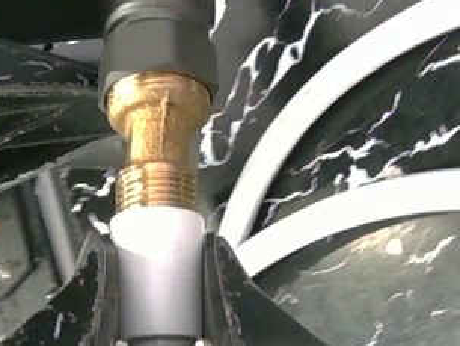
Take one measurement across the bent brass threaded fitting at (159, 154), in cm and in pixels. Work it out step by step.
Actual size ~ 3.1 cm
Opposite edges: (156, 72), (161, 203)
Apparent size = sqrt((161 - 156)**2 + (203 - 72)**2) = 131 px
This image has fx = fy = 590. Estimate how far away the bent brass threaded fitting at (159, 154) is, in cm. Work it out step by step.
Distance from the camera = focal length * actual size / apparent size = 590 * 3.1 / 131 = 14.0 cm
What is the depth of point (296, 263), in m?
0.263
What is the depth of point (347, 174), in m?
0.245
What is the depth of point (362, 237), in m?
0.239
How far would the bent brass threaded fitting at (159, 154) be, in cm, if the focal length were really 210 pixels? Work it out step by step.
Distance from the camera = focal length * actual size / apparent size = 210 * 3.1 / 131 = 5.0 cm
